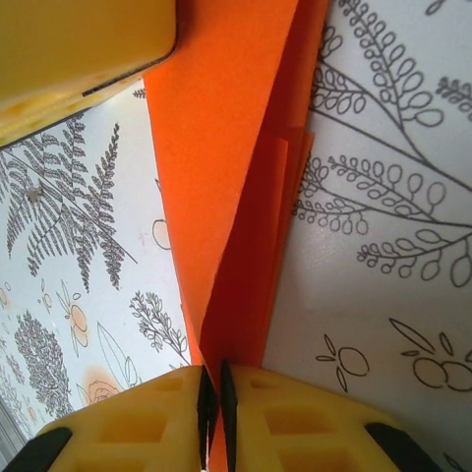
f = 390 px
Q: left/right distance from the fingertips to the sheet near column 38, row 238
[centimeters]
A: Left 6.9 cm
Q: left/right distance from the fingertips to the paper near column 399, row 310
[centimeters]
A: Right 2.9 cm
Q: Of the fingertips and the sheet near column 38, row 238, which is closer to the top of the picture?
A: The sheet near column 38, row 238
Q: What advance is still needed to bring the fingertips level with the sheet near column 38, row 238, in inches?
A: Approx. 2.6 in
